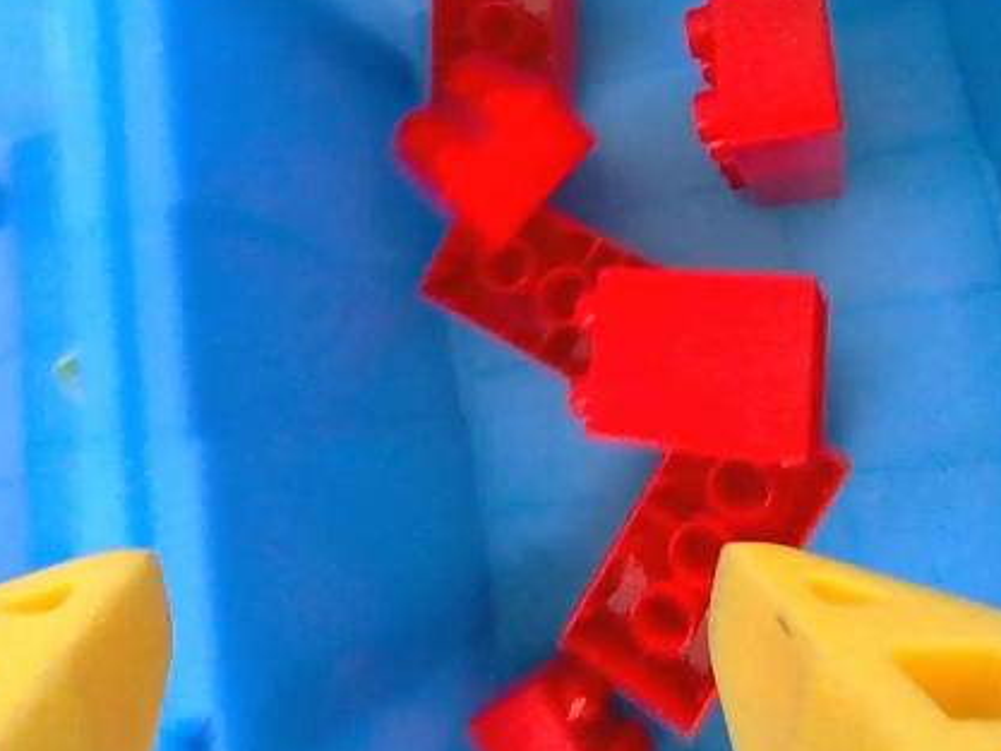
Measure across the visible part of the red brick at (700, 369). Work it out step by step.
Actual size ≈ 3.2 cm
Edges: (694, 454), (707, 272)
Size in pixels = √((707 − 694)² + (454 − 272)²) = 182 px
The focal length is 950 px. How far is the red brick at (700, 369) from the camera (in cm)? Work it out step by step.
Depth = focal length × actual size / size in pixels = 950 × 3.2 / 182 = 16.7 cm
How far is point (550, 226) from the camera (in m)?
0.212
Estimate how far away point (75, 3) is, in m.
0.163
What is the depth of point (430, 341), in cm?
22.8
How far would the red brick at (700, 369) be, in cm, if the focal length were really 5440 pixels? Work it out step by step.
Depth = focal length × actual size / size in pixels = 5440 × 3.2 / 182 = 95.6 cm
